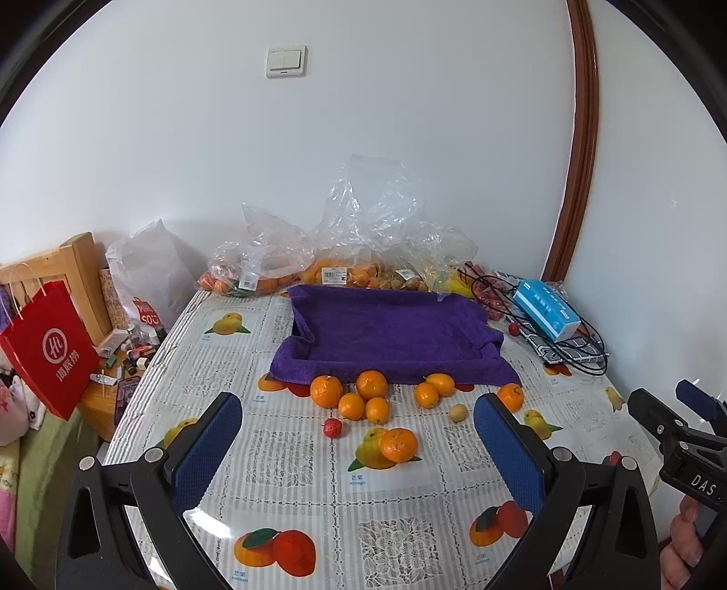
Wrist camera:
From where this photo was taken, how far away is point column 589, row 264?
57.0 centimeters.
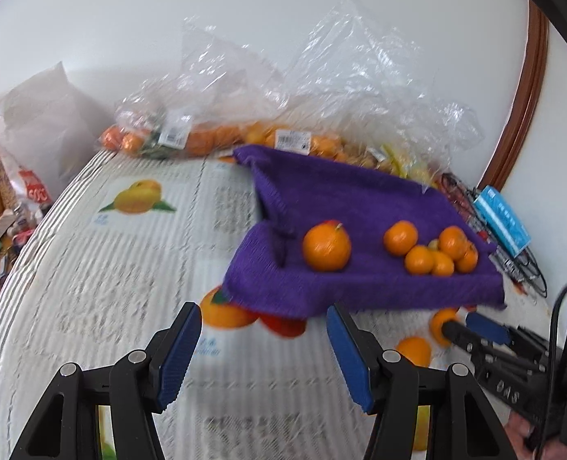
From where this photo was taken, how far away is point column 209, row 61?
23.5 centimeters.
